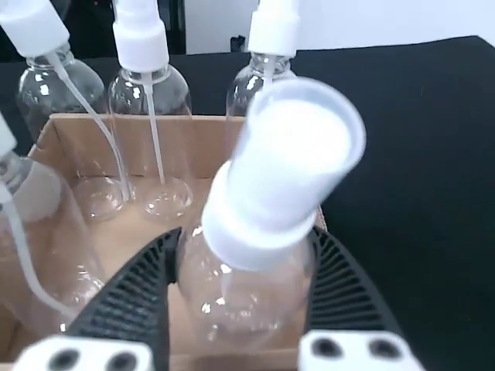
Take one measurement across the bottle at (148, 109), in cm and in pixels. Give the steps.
Physical size ≈ 4.0 cm
Edges: (111, 110), (190, 109)
Size in pixels = √((190 − 111)² + (110 − 109)²) = 79 px
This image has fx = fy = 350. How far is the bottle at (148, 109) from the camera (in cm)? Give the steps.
Distance from the camera = focal length × physical size ÷ size in pixels = 350 × 4.0 ÷ 79 = 17.7 cm
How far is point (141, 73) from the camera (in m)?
0.157
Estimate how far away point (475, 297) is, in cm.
19.9
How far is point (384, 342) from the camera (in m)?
0.077
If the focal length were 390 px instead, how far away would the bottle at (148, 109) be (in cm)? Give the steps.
Distance from the camera = focal length × physical size ÷ size in pixels = 390 × 4.0 ÷ 79 = 19.7 cm
